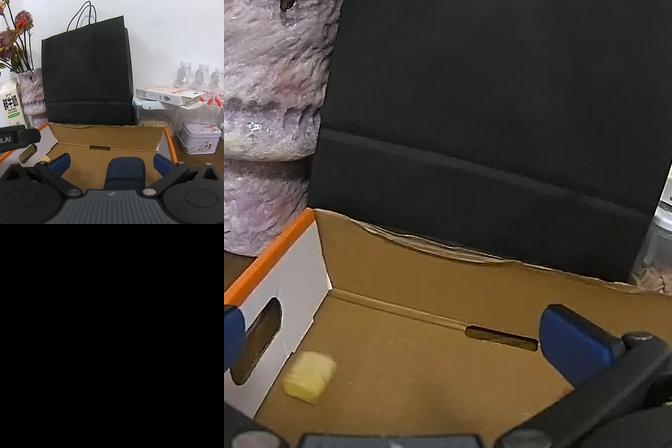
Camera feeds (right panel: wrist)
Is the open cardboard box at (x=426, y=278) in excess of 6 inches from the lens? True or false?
True
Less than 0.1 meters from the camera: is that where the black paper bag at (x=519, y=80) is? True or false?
False
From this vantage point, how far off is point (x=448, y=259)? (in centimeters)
33.3 centimeters
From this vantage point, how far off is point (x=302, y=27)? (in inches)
11.7 inches
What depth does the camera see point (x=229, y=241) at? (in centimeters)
36.4 centimeters
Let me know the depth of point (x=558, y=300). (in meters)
0.339 meters
